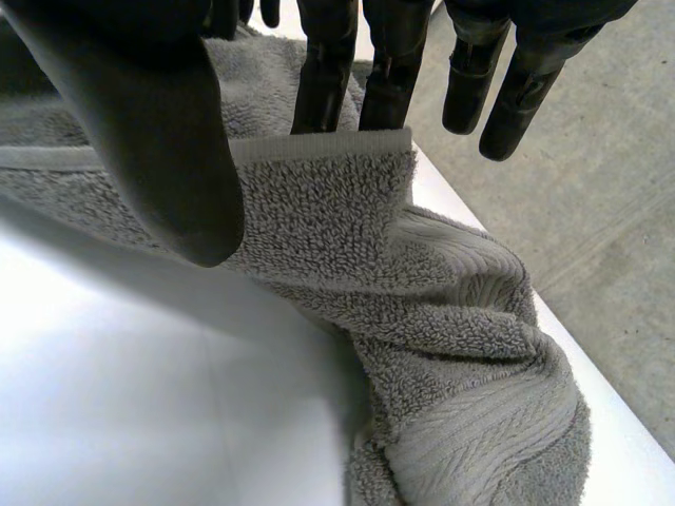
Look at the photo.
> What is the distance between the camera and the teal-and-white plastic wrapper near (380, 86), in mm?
Teal-and-white plastic wrapper not visible.
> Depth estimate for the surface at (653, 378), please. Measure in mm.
Approx. 496 millimetres.
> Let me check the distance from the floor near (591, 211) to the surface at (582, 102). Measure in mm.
Approx. 168 millimetres.
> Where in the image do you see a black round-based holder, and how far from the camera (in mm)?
Not found.
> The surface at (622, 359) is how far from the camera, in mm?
Approx. 521 millimetres.
